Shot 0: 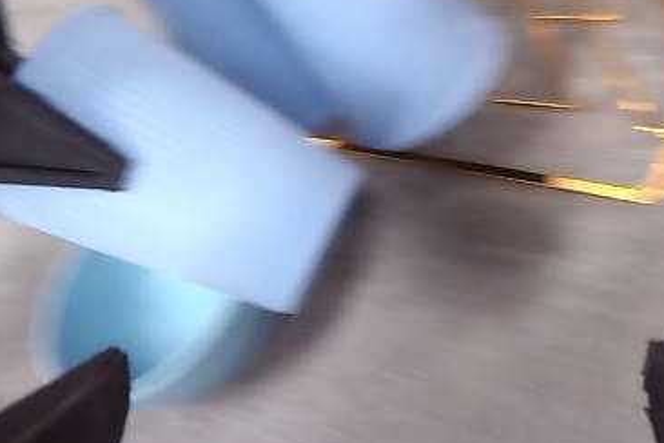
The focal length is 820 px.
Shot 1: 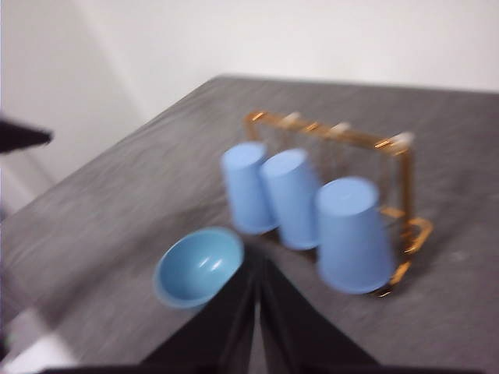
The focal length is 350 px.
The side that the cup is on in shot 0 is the left.
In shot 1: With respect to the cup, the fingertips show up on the left side of the frame.
